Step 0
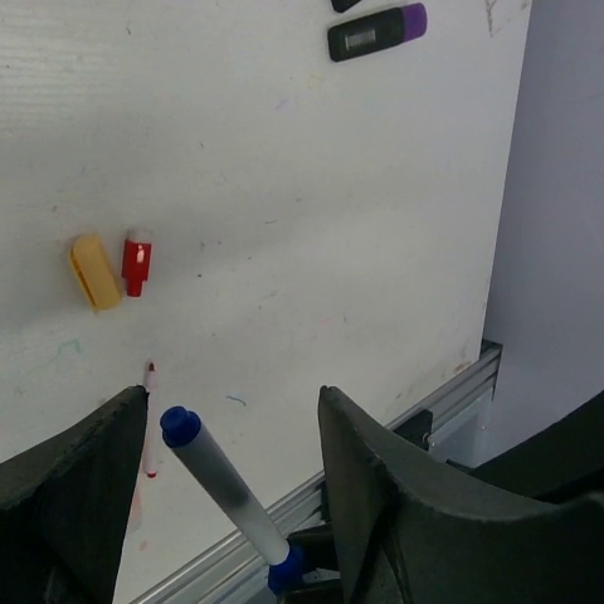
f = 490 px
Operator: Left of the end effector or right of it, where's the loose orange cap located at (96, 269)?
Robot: left
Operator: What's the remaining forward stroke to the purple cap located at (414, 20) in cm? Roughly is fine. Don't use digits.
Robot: thirty-five centimetres
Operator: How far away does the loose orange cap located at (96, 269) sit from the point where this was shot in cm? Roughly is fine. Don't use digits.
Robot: twenty-seven centimetres
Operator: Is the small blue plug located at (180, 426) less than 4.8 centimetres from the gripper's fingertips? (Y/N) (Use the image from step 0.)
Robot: Y
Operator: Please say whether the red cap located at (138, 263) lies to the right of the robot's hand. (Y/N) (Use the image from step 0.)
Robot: N
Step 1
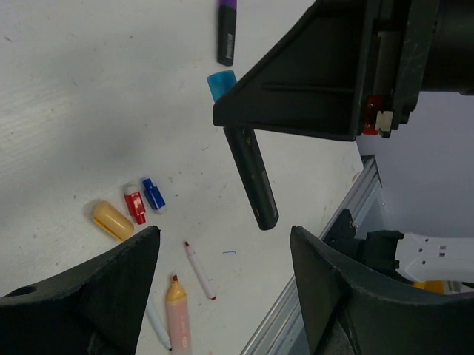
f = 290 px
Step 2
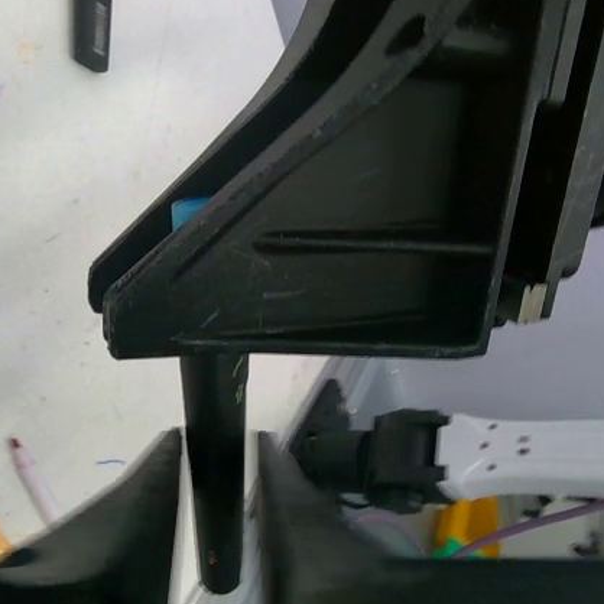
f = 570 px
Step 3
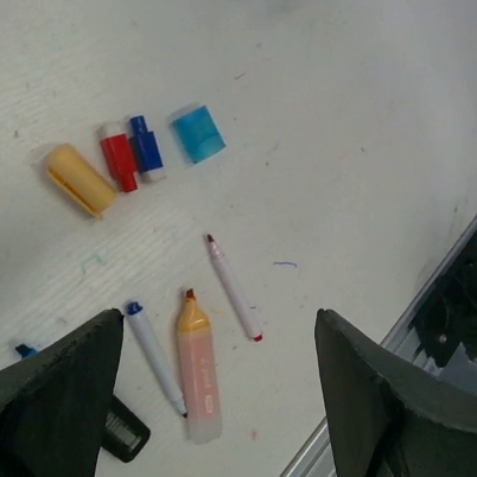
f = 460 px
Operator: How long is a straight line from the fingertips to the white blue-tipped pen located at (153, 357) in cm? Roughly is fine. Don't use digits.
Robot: sixteen centimetres
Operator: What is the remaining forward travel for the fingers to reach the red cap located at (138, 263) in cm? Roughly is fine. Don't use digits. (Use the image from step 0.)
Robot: thirteen centimetres
